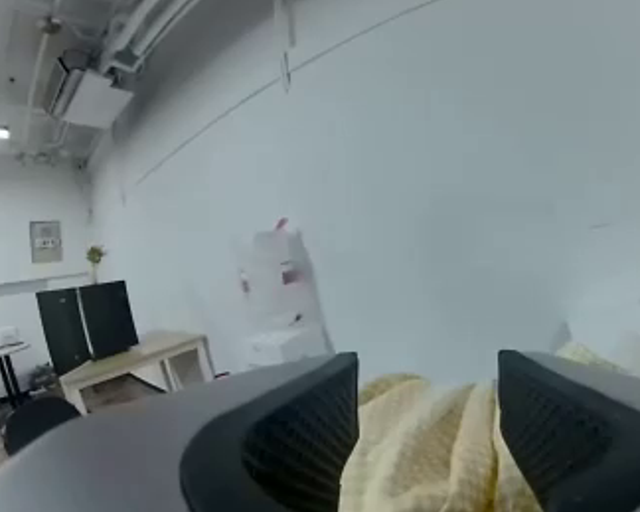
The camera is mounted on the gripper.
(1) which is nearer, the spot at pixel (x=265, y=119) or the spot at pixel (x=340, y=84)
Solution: spot at pixel (x=340, y=84)
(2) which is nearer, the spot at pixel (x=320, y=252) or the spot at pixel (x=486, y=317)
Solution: spot at pixel (x=486, y=317)
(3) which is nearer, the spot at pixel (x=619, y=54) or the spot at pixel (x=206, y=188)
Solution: spot at pixel (x=619, y=54)
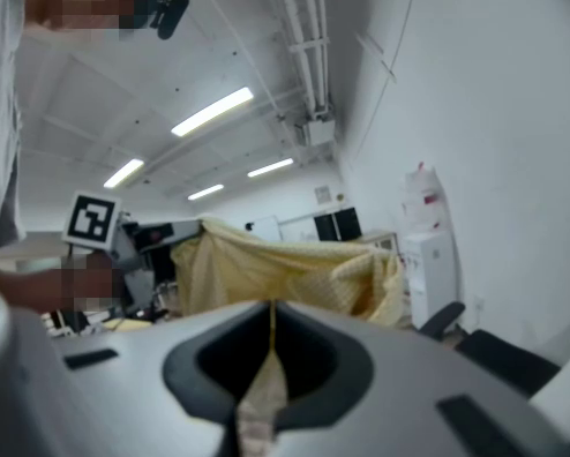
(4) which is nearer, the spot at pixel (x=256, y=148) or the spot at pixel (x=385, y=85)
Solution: spot at pixel (x=385, y=85)
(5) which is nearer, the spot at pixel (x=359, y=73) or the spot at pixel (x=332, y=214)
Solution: spot at pixel (x=359, y=73)
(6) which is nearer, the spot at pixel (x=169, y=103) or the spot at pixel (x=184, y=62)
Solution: spot at pixel (x=184, y=62)
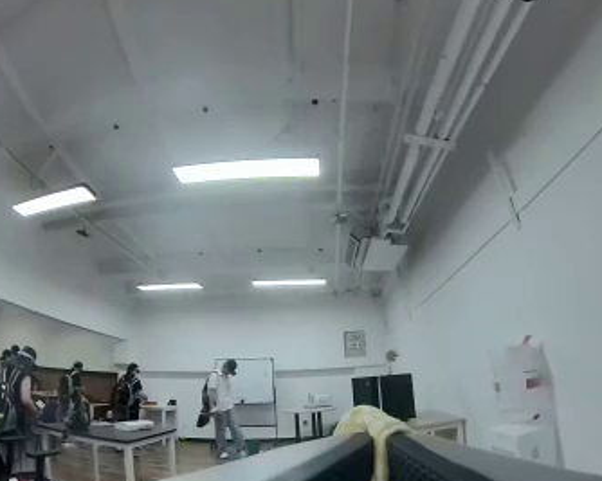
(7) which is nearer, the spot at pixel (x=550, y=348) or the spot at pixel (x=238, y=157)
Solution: spot at pixel (x=550, y=348)
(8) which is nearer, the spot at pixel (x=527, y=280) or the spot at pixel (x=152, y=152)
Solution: spot at pixel (x=527, y=280)
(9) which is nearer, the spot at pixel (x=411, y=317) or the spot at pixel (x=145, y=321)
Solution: spot at pixel (x=411, y=317)
